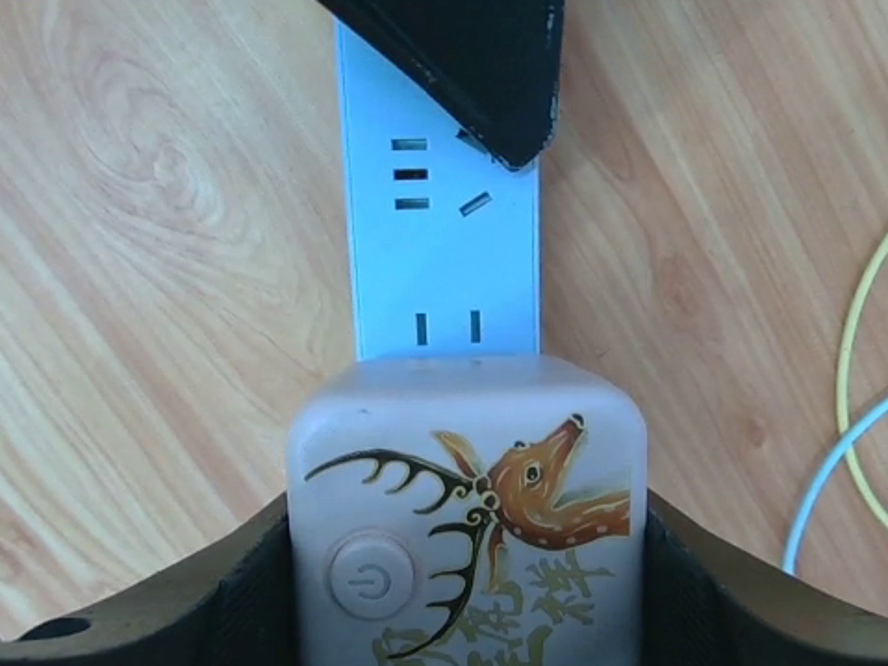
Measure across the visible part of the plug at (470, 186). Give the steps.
Physical span ~ 4.1 cm
Edge pixels: (347, 194), (538, 183)
Span in pixels = sqrt((538 - 347)**2 + (194 - 183)**2) = 191 px
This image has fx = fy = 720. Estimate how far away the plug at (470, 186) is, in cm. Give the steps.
Distance from the camera = focal length * physical span / span in pixels = 720 * 4.1 / 191 = 15.5 cm
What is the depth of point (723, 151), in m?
0.19
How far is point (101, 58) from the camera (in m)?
0.17
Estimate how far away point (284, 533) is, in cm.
11.2
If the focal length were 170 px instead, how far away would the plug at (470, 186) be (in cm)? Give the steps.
Distance from the camera = focal length * physical span / span in pixels = 170 * 4.1 / 191 = 3.6 cm
